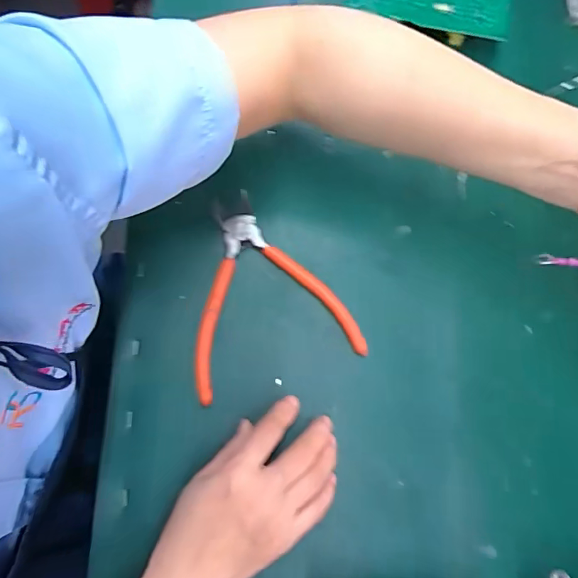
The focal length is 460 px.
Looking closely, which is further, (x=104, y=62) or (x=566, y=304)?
(x=566, y=304)

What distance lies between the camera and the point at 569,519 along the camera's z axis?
311 mm

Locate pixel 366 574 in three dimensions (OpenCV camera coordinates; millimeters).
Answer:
(51, 188, 303)

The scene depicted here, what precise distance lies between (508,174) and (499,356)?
0.14 meters

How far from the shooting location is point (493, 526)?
12.33 inches

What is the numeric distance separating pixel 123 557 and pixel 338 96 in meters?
0.32

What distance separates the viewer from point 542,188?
10.49 inches

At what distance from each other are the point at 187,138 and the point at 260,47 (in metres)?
0.08

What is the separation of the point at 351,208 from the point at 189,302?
0.470 ft

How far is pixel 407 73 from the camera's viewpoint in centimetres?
26.2

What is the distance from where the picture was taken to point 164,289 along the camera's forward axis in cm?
34.1

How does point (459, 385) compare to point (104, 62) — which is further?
point (459, 385)

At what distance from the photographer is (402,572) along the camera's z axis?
0.30 meters

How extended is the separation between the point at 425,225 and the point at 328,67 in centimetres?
14.9

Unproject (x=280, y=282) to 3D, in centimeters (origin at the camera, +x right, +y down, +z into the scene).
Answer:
(-0.7, -0.4, 34.2)

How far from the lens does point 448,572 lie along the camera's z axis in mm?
305

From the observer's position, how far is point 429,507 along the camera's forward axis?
31.7 cm

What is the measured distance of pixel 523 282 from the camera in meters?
0.35

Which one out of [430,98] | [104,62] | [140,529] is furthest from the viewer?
[140,529]

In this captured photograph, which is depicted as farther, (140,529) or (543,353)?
(543,353)

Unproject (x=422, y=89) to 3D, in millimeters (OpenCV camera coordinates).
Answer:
(76, -114, 262)

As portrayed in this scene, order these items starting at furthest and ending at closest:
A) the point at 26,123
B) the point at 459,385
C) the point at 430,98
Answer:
the point at 459,385, the point at 430,98, the point at 26,123

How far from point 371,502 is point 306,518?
0.05 meters
